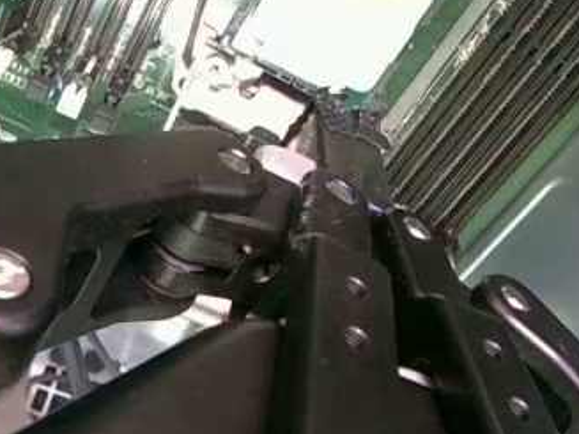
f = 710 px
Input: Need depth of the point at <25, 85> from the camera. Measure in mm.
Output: 224 mm
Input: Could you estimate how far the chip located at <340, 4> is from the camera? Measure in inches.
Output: 7.8 in
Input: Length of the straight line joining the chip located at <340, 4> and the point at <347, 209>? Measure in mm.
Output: 94 mm
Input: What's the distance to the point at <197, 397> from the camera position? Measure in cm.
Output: 7.2 cm
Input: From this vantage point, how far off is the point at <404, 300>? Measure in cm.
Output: 11.0 cm
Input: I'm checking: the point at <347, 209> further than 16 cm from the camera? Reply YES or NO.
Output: NO
